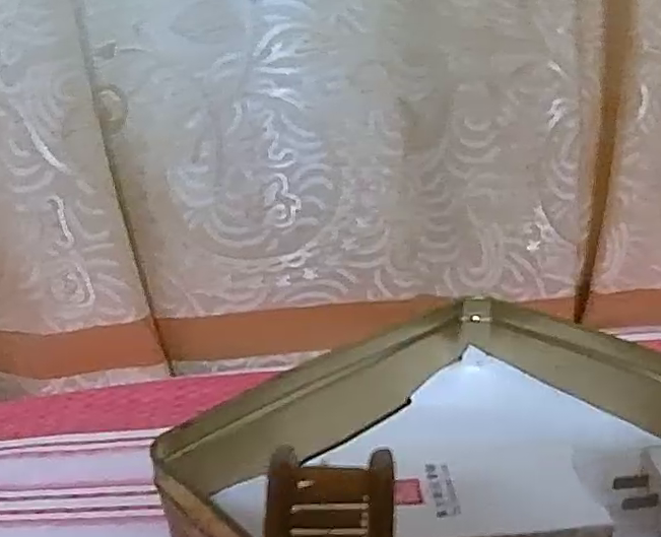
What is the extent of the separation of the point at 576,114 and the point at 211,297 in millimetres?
240

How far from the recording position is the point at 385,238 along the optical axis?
1.169 feet

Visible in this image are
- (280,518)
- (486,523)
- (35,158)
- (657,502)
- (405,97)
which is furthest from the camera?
(405,97)

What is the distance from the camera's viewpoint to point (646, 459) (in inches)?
8.85

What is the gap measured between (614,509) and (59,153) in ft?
1.027

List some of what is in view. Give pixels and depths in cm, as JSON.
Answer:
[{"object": "white box", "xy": [497, 505], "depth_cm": 15.3}, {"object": "patterned curtain", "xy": [243, 78], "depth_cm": 31.4}, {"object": "open metal tin", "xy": [233, 423], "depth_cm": 22.9}]

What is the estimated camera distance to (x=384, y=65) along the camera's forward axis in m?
0.319

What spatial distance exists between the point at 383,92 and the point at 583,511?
239mm

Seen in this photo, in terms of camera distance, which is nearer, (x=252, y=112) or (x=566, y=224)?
(x=252, y=112)

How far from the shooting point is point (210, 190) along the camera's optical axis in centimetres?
33.8

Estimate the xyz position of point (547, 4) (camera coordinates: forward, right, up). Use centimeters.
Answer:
(31.3, 11.8, 15.4)

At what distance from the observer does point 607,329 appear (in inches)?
15.80

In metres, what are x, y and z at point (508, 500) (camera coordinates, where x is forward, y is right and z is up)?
(0.154, 0.049, -0.061)

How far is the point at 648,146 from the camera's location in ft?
1.127

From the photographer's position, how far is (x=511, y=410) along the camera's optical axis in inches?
11.40

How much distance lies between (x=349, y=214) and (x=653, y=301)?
0.227 m

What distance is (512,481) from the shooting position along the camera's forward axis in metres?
0.162

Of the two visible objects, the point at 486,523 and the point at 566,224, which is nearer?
the point at 486,523
